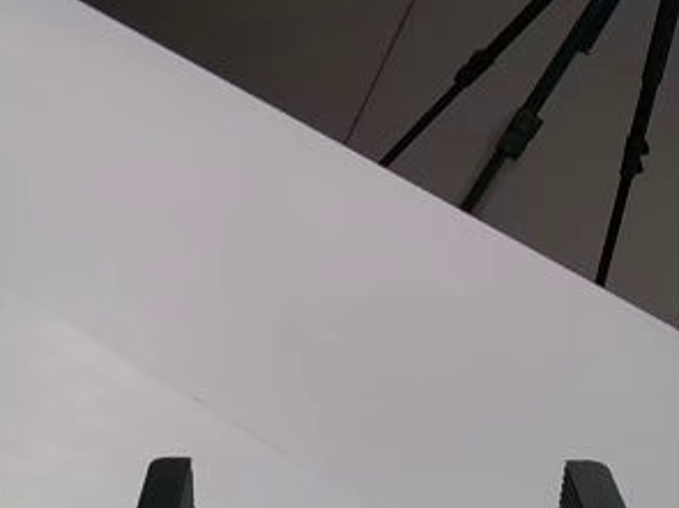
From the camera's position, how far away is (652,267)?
3826 mm

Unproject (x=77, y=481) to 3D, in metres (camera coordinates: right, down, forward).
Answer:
(-0.124, 0.108, 0.426)

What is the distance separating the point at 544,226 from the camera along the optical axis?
3667 millimetres

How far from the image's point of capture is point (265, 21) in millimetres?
3707

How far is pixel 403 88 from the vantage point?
371.0 cm

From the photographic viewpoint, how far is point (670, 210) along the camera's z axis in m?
3.66

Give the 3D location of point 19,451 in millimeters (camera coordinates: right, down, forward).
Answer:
(-152, 94, 427)

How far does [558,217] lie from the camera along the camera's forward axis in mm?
3629

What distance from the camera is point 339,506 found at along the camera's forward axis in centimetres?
47.9

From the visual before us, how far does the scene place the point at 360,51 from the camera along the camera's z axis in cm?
367.3

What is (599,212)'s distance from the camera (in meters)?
3.56
